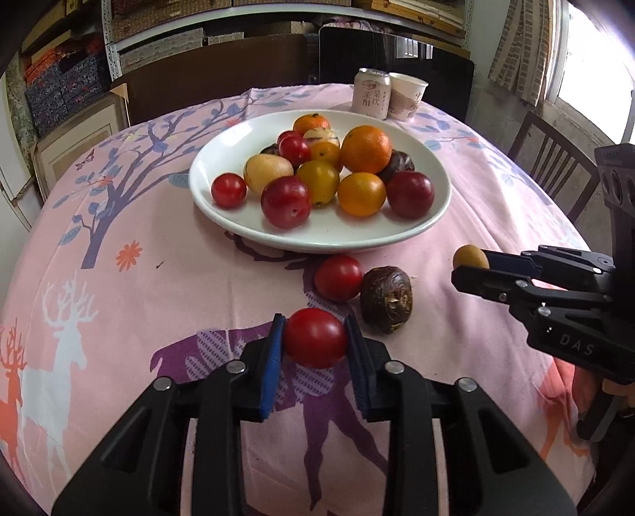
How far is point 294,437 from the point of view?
0.111 metres

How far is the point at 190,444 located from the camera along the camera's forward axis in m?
0.098

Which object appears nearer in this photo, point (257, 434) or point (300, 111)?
point (257, 434)

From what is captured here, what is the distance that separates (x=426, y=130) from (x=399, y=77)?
4.72 inches

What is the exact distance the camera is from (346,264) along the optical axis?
15.0cm

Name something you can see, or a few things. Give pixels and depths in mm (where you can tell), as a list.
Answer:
- paper cup (408, 101): 336 mm
- dark brown wrinkled fruit (386, 299): 132 mm
- wooden chair (556, 167)
- drink can (371, 97): 328 mm
- small yellow-brown fruit (470, 257): 136 mm
- white plate (432, 222): 160 mm

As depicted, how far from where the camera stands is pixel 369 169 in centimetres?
19.0

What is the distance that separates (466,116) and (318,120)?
146.3 centimetres

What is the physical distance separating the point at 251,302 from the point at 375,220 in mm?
119

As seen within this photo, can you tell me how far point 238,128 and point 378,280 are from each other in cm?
25.0

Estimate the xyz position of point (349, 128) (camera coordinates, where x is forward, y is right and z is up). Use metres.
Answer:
(0.294, 0.048, 0.180)

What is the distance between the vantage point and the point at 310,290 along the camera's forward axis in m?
0.165

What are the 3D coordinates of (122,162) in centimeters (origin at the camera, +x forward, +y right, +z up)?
(28.2, -31.4, 16.2)

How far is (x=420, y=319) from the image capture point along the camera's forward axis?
156mm

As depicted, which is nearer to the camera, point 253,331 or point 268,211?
point 253,331

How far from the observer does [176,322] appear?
0.146 m

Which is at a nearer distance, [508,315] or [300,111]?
[508,315]

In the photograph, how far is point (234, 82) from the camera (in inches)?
31.74
